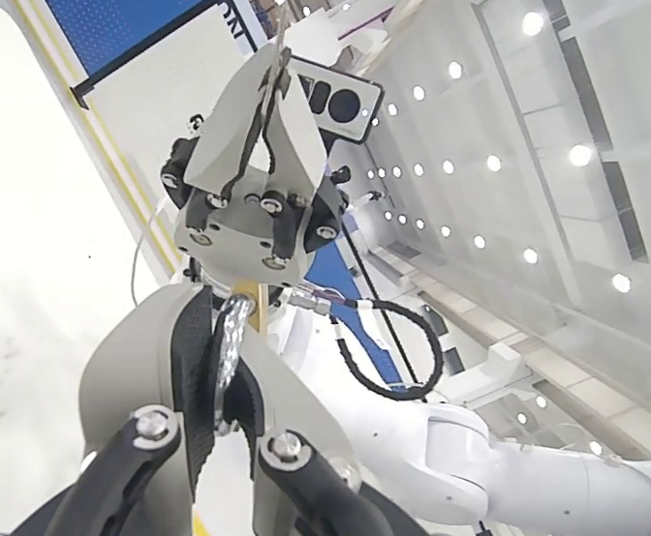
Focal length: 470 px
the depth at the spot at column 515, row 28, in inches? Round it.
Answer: 199
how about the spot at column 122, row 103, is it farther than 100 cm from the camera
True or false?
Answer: True
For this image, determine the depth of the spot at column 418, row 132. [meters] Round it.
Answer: 7.07
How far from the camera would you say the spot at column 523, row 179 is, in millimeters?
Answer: 5920
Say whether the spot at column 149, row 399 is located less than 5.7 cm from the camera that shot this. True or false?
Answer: False
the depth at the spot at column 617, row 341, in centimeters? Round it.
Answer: 563
